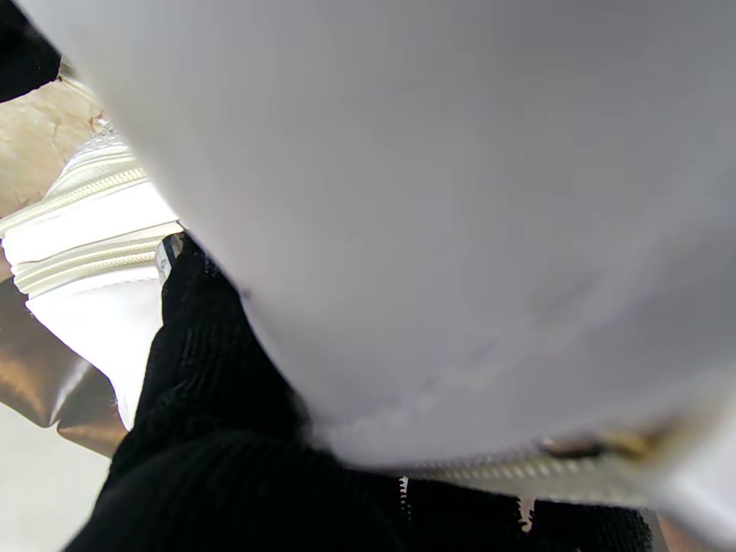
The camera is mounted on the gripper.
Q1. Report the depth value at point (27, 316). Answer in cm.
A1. Roughly 54.9 centimeters from the viewpoint.

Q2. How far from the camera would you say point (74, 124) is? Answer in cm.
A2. Point (74, 124) sits about 31.3 centimeters away.

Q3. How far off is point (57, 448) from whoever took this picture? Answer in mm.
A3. It's roughly 437 millimeters from the lens.

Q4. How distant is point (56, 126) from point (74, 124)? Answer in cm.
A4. That's roughly 2.8 centimeters.

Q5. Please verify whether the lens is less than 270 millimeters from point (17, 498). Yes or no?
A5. no

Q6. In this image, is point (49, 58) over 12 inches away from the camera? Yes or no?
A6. no

